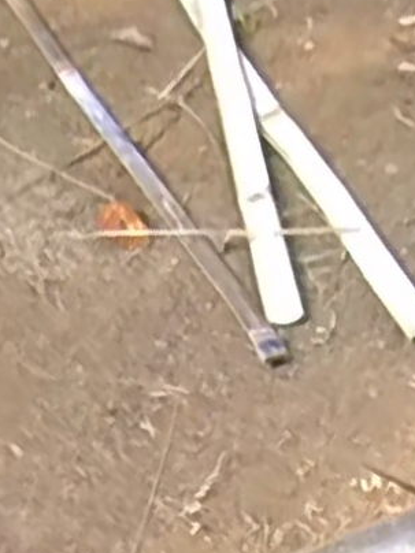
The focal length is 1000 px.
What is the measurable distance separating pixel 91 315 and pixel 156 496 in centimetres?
23.9

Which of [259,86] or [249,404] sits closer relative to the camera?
[249,404]

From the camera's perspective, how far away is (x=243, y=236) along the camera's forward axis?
1.091 meters

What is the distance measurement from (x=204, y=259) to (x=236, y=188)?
0.441 ft

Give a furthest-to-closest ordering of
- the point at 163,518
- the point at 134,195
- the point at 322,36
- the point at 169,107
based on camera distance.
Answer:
1. the point at 322,36
2. the point at 169,107
3. the point at 134,195
4. the point at 163,518

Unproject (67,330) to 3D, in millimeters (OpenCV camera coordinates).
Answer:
(-144, 56, 1034)

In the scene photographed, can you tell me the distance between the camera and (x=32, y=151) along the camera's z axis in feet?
4.155

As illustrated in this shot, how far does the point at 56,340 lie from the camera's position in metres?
1.025

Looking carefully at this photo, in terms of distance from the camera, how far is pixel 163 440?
36.51 inches

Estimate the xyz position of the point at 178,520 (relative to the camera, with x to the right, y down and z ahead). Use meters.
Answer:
(-0.025, 0.213, 0.856)

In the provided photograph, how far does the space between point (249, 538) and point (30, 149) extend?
2.061ft

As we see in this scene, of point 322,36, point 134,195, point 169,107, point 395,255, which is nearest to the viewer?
point 395,255

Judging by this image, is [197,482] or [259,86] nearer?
[197,482]

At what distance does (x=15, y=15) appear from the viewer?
1531 millimetres

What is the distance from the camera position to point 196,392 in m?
0.948

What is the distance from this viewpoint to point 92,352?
3.310 feet

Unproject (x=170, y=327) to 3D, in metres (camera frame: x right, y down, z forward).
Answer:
(-0.038, 0.053, 1.017)

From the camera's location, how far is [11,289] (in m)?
1.063

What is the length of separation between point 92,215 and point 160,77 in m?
0.288

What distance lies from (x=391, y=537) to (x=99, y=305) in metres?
0.460

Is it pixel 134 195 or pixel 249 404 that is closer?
pixel 249 404

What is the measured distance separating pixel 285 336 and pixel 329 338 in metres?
0.043

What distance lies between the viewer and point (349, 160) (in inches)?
47.02
